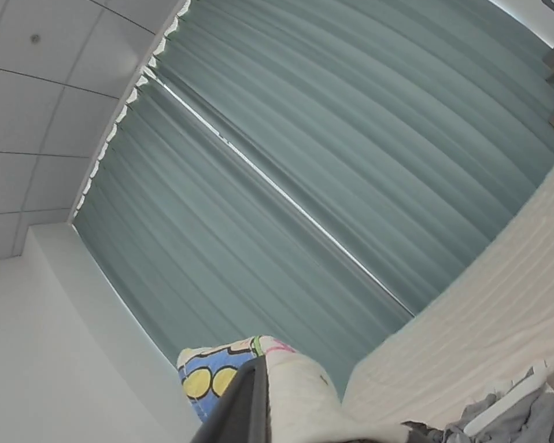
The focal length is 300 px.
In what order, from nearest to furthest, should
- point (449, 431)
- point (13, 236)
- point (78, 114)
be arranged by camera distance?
point (449, 431) < point (78, 114) < point (13, 236)

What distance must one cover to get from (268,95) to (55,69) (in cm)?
145.7

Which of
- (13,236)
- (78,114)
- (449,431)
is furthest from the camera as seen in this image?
(13,236)

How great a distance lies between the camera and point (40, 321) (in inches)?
81.16

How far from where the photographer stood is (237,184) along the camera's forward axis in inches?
73.73

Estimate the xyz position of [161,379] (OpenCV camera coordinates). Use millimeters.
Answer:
(-897, 1251, 2113)

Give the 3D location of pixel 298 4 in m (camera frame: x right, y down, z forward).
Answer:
(0.146, -1.343, 1.593)

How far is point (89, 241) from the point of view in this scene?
2554 millimetres

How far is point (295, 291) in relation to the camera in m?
1.797

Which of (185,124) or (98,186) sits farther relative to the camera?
(98,186)

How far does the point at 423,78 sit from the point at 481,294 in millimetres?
1120

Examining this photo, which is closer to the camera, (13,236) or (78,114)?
(78,114)

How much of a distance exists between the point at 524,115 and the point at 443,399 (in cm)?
142.1

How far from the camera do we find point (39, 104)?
1615mm

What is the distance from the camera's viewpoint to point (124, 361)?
202.0 cm

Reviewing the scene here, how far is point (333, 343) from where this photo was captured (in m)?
1.735

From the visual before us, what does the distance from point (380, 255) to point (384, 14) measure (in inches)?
53.65

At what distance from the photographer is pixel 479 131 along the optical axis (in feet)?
4.346

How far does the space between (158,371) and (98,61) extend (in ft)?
7.868

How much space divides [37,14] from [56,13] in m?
0.118

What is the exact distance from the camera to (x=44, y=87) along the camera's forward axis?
1.558m

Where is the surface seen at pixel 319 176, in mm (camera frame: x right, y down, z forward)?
(241, -255, 1671)
